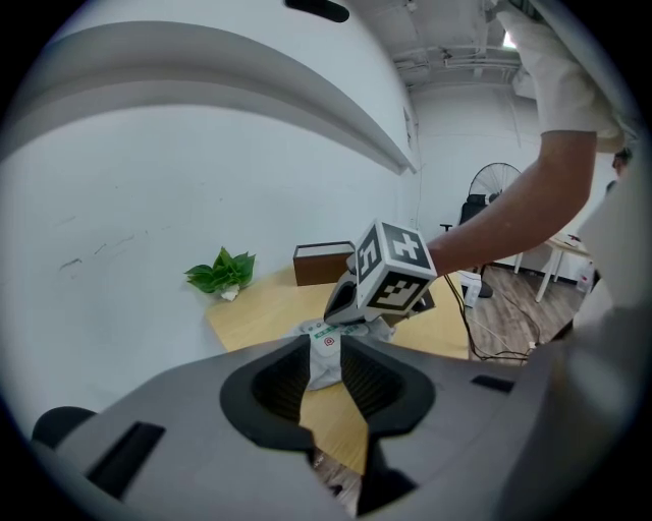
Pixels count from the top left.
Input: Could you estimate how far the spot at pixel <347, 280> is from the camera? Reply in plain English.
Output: About 26 cm.
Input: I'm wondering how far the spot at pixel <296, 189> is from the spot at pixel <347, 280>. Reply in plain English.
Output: ~51 cm
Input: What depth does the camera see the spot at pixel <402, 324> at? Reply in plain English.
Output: 30 cm or so.
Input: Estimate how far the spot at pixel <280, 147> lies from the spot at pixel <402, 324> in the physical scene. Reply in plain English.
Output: Approximately 70 cm.
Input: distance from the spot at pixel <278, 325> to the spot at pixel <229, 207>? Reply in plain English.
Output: Around 38 cm.
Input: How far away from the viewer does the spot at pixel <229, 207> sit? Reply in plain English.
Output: 42 cm from the camera.
